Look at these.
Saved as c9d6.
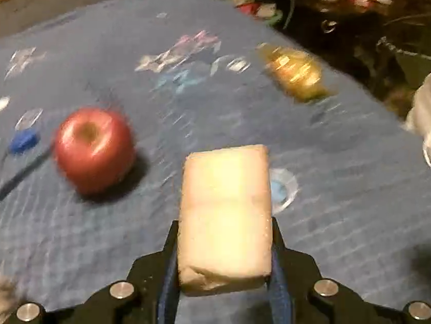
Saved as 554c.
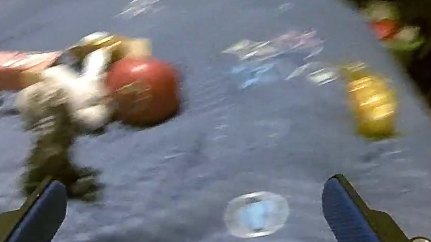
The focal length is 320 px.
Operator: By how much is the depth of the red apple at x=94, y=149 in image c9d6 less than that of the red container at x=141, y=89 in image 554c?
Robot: 0.078 meters
